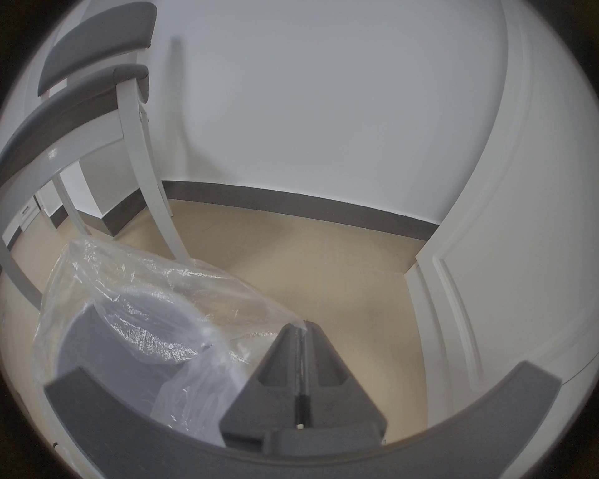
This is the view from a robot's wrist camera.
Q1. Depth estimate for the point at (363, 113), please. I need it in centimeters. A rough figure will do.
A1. Around 35 cm.

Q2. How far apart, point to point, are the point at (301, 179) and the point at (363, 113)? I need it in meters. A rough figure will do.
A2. 0.27 m

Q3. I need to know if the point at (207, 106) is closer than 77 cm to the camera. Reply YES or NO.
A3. YES

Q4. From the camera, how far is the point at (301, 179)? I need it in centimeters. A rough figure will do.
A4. Roughly 51 cm from the viewpoint.

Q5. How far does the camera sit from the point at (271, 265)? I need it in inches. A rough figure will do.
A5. About 17 in.

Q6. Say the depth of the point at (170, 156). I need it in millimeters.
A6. That's 478 mm.

